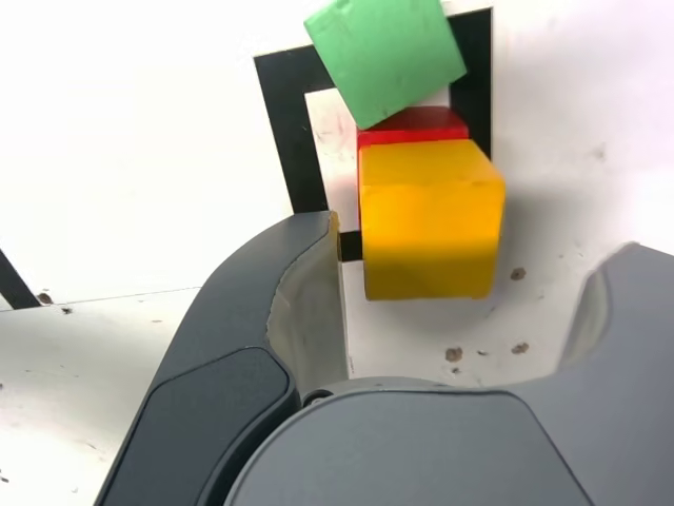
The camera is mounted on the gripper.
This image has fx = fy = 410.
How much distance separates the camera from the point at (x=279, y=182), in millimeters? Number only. 200
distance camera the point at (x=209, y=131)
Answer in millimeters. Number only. 188
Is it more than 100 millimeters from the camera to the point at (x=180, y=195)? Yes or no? Yes
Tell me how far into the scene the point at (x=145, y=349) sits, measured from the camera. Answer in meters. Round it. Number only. 0.26
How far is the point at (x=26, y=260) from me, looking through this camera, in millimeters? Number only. 232
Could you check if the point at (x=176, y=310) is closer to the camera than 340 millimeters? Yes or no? Yes
